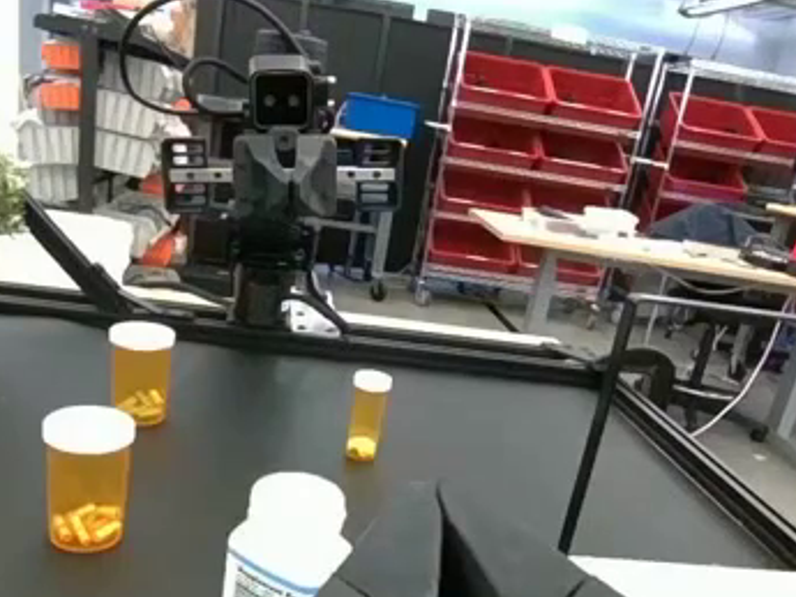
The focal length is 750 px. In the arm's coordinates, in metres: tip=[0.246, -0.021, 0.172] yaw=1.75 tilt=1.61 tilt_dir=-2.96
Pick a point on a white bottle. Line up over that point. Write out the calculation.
White bottle: pixel (287, 542)
Going straight down, the gripper lands: below the image
Offset right in the image ≈ -0.024 m
Offset up in the image ≈ 0.172 m
Image right, in the arm's axes = (cos(yaw), sin(yaw)) = (cos(1.75), sin(1.75)) = (-0.178, 0.984)
Image up, in the arm's axes = (-sin(yaw), cos(yaw)) = (-0.984, -0.178)
Move = offset right * image right + offset up * image up = -0.024 * (-0.178, 0.984) + 0.172 * (-0.984, -0.178) = (-0.165, -0.054) m
Goal = tip + move = (0.246, -0.021) + (-0.165, -0.054) = (0.081, -0.075) m
Distance to move = sqrt((-0.165)^2 + (-0.054)^2) = 0.174 m
Lined up already (within 0.02 m)? 0.174 >= 0.02, so no
